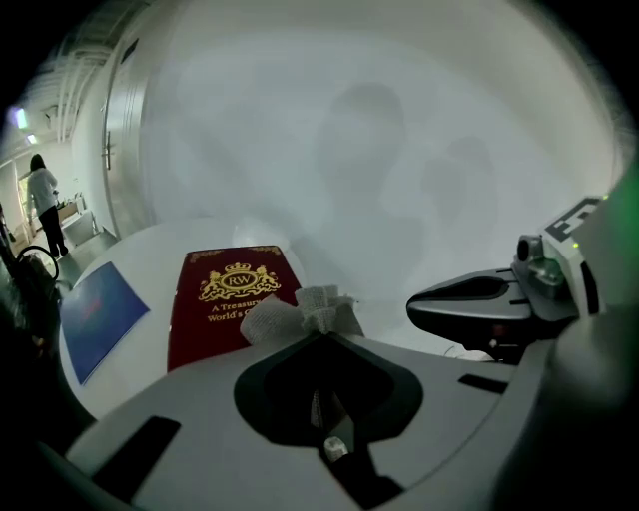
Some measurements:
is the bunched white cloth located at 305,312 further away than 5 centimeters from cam Yes
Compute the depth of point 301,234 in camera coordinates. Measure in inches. The estimated depth of point 301,234 from the camera is 19.0 inches.
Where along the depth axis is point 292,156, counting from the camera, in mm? Looking through the camera, point 292,156 is about 367 millimeters away.
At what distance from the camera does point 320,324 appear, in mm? Point 320,324 sits 107 millimeters from the camera.
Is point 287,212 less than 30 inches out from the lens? Yes
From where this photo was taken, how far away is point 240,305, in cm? The range from the camera to point 240,305 is 15.0 centimeters.
